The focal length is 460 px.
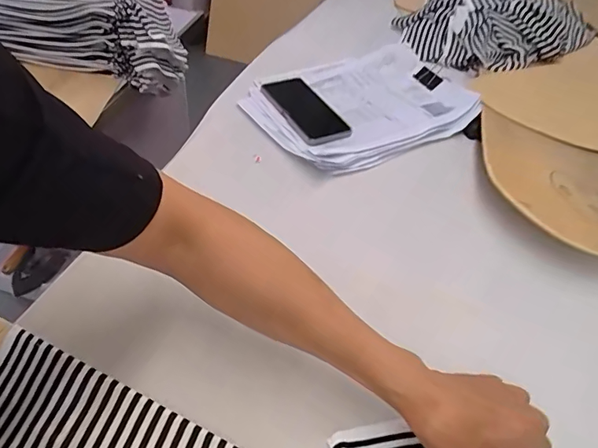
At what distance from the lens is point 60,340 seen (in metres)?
0.424

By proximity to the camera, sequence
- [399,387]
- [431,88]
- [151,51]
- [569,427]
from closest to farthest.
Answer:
[399,387] → [569,427] → [431,88] → [151,51]

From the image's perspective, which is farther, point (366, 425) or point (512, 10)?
point (512, 10)

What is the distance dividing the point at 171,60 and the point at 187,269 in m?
0.697

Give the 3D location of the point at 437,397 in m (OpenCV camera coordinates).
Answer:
(0.105, 0.133, 0.359)

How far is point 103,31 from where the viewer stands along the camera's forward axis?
0.832 meters

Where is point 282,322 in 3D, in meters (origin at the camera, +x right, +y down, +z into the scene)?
(-0.014, 0.081, 0.372)

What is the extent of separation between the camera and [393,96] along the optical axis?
755 millimetres

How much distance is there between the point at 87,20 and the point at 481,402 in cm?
86.5

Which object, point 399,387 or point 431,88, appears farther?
point 431,88

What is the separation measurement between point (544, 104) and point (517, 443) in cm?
68.8

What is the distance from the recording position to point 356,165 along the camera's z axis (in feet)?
2.101

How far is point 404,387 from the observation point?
35.9cm

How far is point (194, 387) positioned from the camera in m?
0.410

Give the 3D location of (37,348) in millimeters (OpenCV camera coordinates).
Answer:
(-252, 120, 421)

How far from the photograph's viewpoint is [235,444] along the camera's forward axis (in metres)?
0.384

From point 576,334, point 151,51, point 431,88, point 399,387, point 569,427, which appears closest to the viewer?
point 399,387

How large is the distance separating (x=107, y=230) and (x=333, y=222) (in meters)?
0.373

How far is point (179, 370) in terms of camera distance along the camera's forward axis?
418 millimetres

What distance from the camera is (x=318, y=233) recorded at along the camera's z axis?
647mm

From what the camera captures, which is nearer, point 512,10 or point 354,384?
point 354,384

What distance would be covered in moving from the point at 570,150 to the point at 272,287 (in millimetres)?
512

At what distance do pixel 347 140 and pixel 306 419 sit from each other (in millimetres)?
401
